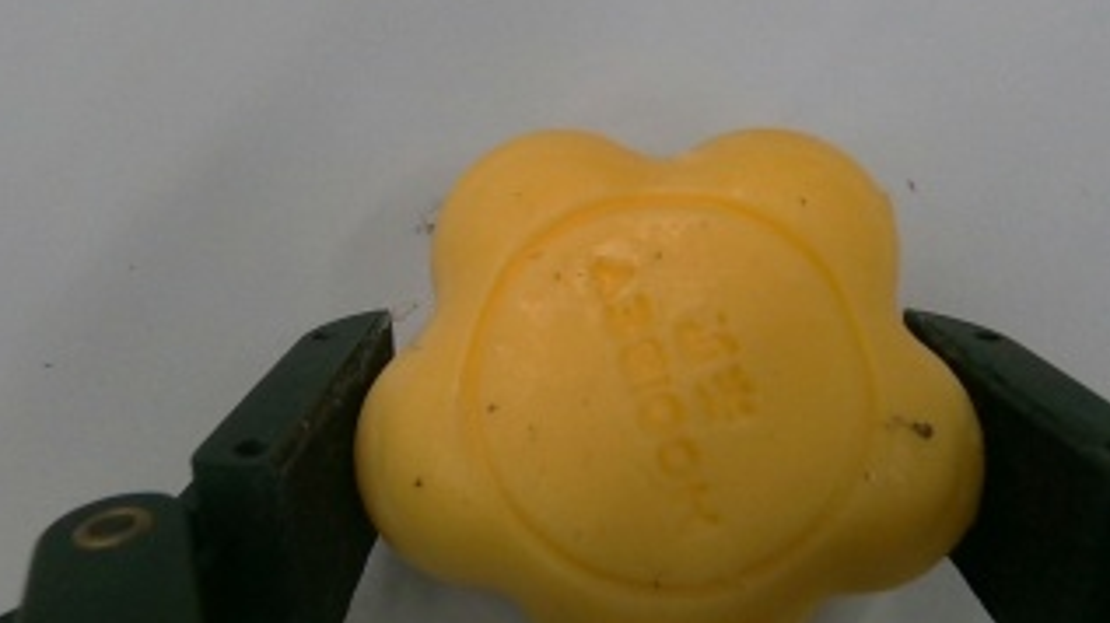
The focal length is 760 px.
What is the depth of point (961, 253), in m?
0.110
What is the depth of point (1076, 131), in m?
0.113
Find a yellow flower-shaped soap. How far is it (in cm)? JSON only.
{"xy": [670, 435], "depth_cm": 6.2}
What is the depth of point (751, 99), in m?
0.116
